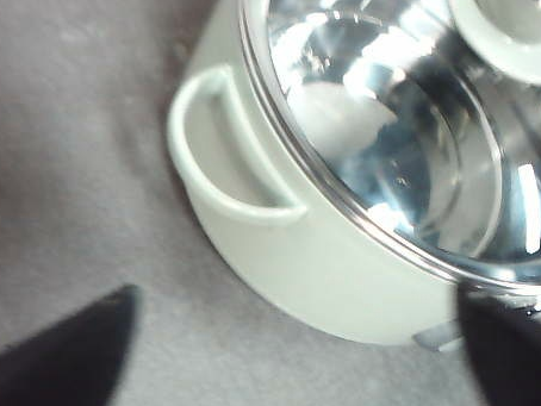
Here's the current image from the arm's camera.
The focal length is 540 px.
point (322,208) distance from lens = 8.2 inches
distance from point (327,349) to point (188,175) = 6.8 inches
pixel of the knob = (520,0)
pot (x, y) = (299,262)
